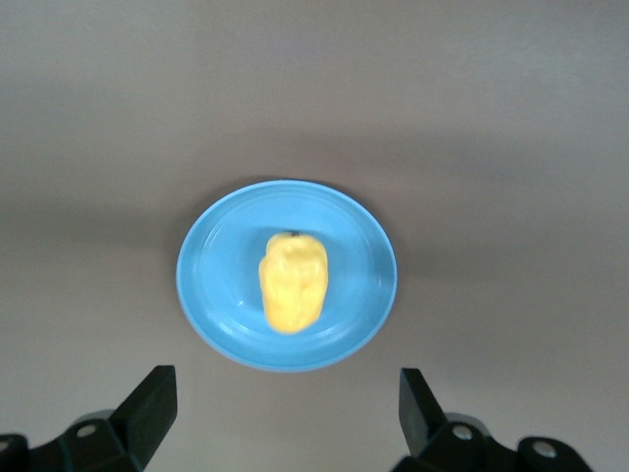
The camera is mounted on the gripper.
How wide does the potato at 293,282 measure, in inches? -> Approximately 2.2 inches
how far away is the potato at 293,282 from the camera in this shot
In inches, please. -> Approximately 12.0 inches
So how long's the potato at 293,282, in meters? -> Approximately 0.084 meters
